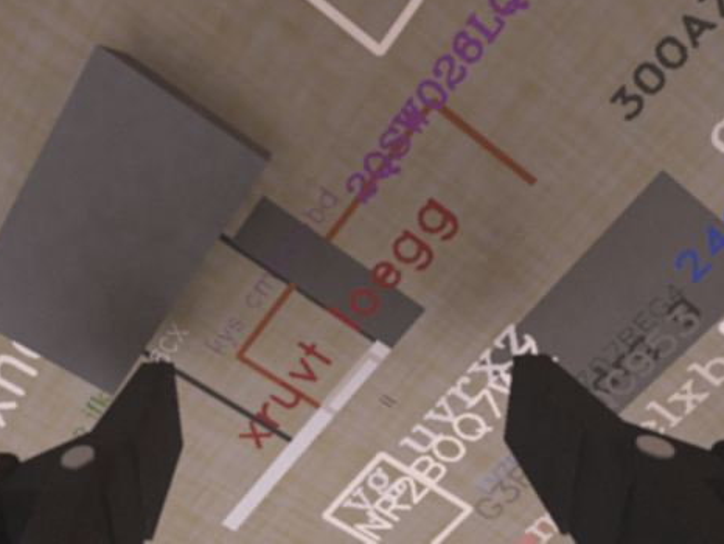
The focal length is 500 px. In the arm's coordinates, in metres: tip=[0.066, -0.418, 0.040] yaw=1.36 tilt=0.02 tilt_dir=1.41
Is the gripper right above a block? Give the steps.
Block: at (112, 219)
Where the gripper would land: (330, 335)
Error right in the picture: about -0.051 m
Error up in the picture: about 0.040 m
Picture right, in the arm's axes = (cos(yaw), sin(yaw)) = (cos(1.36), sin(1.36)) = (0.209, 0.978)
Picture up, in the arm's axes = (-sin(yaw), cos(yaw)) = (-0.978, 0.209)
Move = error right * picture right + error up * picture up = -0.051 * (0.209, 0.978) + 0.040 * (-0.978, 0.209) = (-0.050, -0.042) m
Target = tip + move = (0.066, -0.418) + (-0.050, -0.042) = (0.016, -0.460) m
Distance to move = sqrt((-0.050)^2 + (-0.042)^2) = 0.065 m
Lined up (within 0.02 m)? 0.065 >= 0.02, so no
